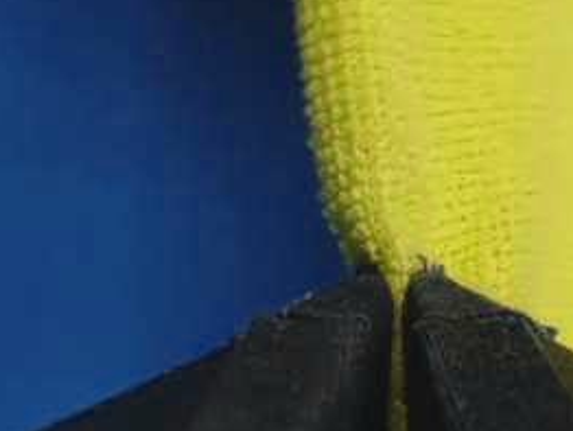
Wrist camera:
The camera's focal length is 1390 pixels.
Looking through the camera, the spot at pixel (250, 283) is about 22.3 centimetres away.
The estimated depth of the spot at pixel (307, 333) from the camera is 12.9 centimetres.
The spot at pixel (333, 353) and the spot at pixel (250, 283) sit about 10.3 centimetres from each other.
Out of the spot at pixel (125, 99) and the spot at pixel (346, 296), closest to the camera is the spot at pixel (346, 296).
